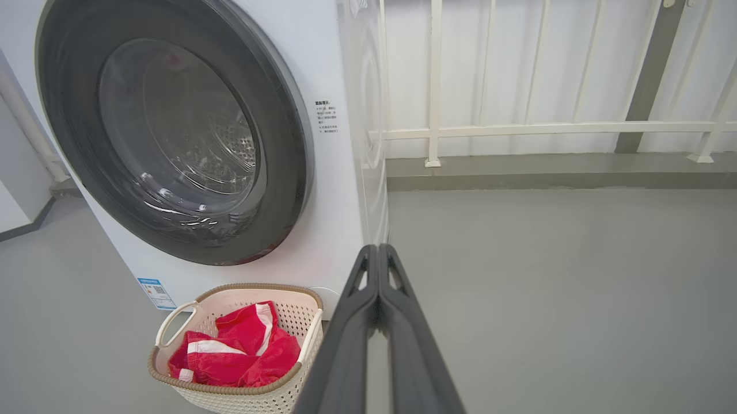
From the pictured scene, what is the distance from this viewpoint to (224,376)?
0.515 meters

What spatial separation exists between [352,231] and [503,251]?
1.962 feet

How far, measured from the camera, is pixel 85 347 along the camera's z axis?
0.712 m

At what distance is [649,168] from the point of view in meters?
1.153

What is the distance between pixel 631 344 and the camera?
57.0cm

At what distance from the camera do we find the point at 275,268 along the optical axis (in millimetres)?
611

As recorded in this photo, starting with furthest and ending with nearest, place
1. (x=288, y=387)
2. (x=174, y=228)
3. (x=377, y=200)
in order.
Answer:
(x=377, y=200)
(x=174, y=228)
(x=288, y=387)

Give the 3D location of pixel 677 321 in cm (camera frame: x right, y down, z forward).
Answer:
(70.6, 20.5, 60.1)

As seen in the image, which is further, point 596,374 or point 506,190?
point 506,190

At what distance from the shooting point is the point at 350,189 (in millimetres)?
486

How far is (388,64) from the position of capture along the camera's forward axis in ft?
4.213

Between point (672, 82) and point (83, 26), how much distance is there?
191.7cm

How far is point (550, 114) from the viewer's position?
4.232 ft

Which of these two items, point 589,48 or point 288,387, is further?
point 589,48

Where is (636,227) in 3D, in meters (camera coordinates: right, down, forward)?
(0.935, -0.012, 0.944)

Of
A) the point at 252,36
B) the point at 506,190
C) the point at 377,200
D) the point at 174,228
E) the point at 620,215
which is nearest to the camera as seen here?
the point at 252,36

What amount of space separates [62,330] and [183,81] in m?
0.843

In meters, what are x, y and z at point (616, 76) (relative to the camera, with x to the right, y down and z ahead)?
(1.084, -0.673, 1.170)

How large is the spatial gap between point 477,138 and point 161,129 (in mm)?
1357

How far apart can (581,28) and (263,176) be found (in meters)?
1.451

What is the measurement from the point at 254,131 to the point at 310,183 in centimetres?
11.6

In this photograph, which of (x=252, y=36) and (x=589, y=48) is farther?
(x=589, y=48)

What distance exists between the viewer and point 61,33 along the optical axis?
1.262ft
